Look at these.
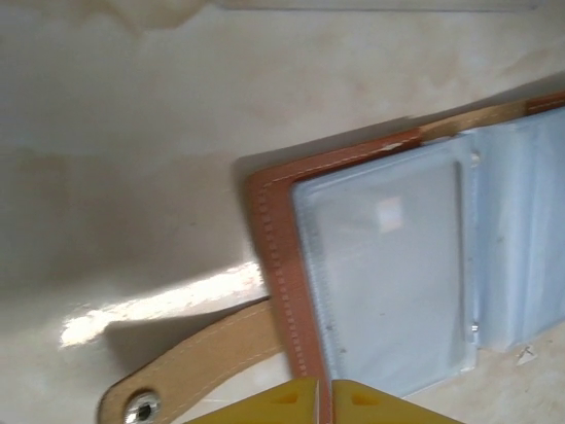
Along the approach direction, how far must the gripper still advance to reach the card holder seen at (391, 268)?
4.8 cm
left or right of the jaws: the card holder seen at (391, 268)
Right
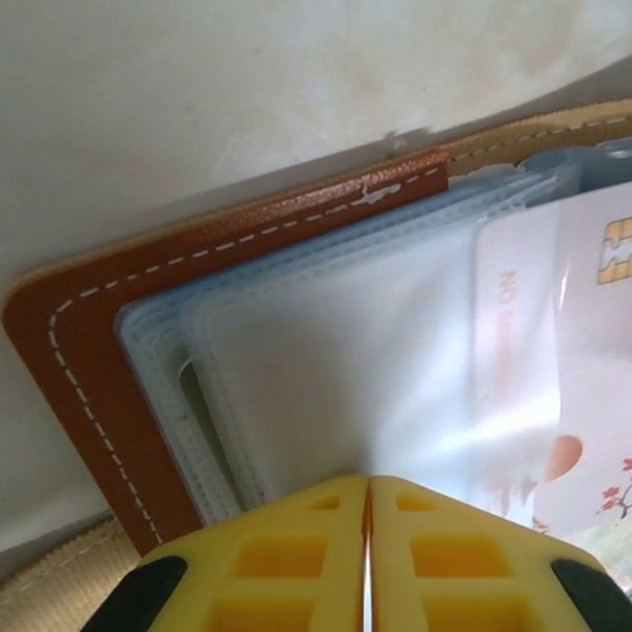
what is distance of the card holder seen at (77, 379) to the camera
6.5 cm
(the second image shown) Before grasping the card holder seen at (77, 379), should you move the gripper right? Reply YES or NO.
NO
